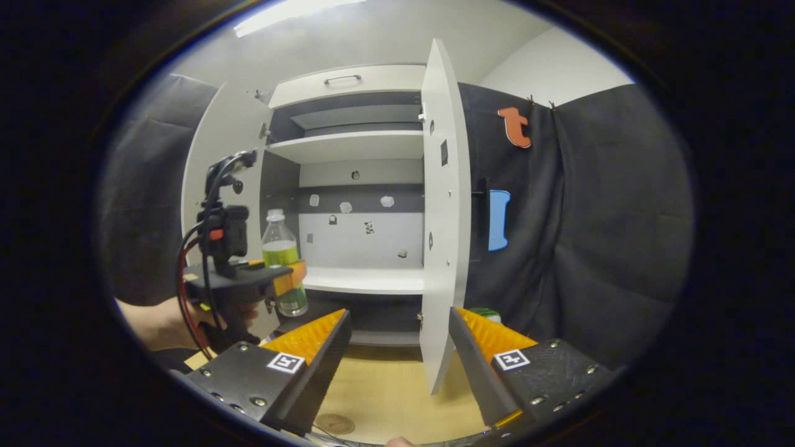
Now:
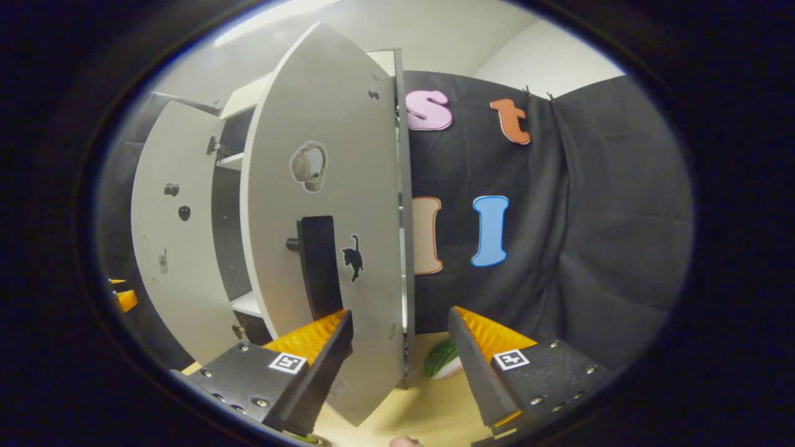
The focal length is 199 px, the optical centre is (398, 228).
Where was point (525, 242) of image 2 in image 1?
[523, 233]
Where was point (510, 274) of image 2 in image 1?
[510, 259]
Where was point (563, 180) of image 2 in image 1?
[559, 180]
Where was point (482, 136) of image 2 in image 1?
[489, 139]
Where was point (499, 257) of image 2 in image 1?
[502, 244]
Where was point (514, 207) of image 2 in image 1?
[514, 202]
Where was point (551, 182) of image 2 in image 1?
[547, 182]
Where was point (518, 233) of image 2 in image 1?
[517, 224]
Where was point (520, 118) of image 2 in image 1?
[523, 124]
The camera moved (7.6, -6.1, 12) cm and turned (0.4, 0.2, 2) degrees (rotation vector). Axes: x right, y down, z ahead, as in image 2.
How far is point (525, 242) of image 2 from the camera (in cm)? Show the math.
Same point in image 1: (523, 233)
Lens distortion: too large to triangulate
Estimated depth ≈ 73.2 cm
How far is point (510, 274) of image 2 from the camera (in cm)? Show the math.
Same point in image 1: (510, 259)
Lens distortion: too large to triangulate
Estimated depth ≈ 75.8 cm
